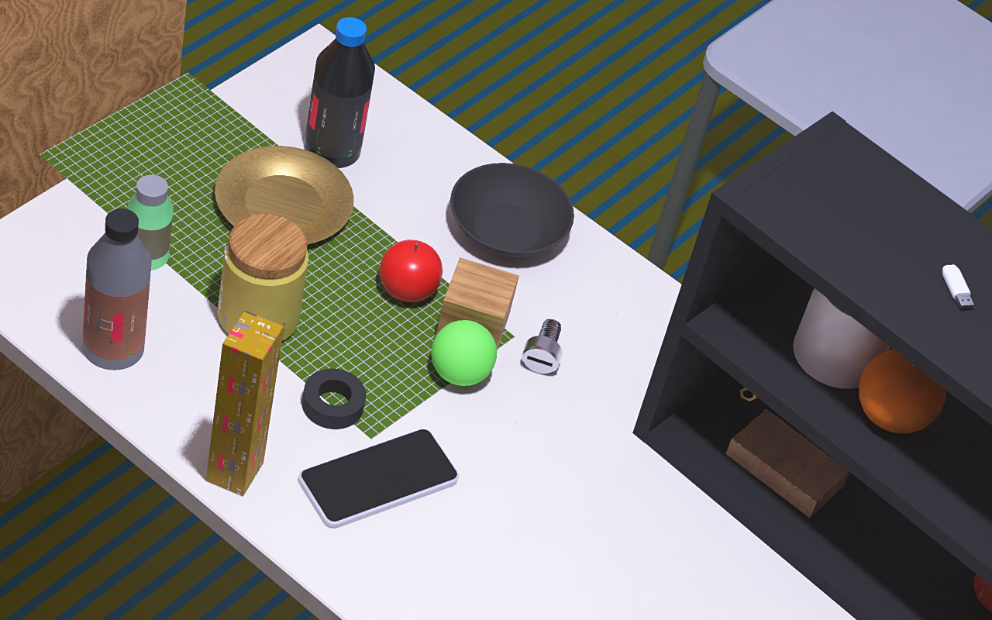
Input: Where along the depth axis is the bottle seen at x=341, y=96, counting from the camera? Report lengths in metres.
Output: 2.40 meters
Input: closer to camera: the plate seen at x=286, y=190 or the point at x=725, y=75?
Output: the plate seen at x=286, y=190
Input: please estimate depth for the point at x=311, y=467
Report lengths in metres.
Output: 2.19 meters
Input: Is the point at x=778, y=361 out past 4 meters from the camera? Answer yes or no.
Output: no
Input: From where this photo was taken, how far away is the nut seen at x=744, y=399? Report lengths in metres.
Output: 2.32 meters
